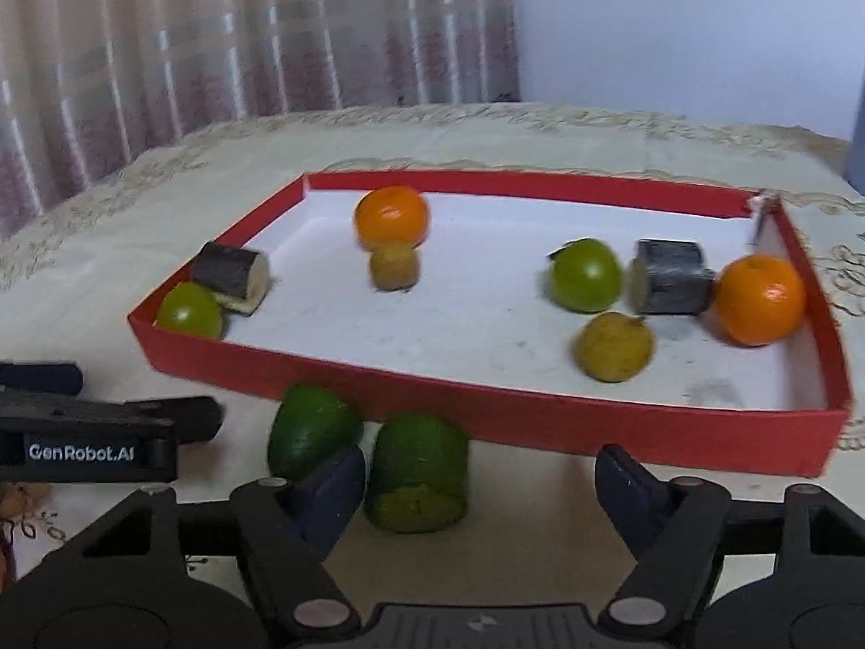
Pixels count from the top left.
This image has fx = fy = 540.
<question>When you look at this picture and think about how far things are from the camera, which would you say is nearer, the orange near 758,299 or the green fruit near 586,270?</question>
<answer>The orange.</answer>
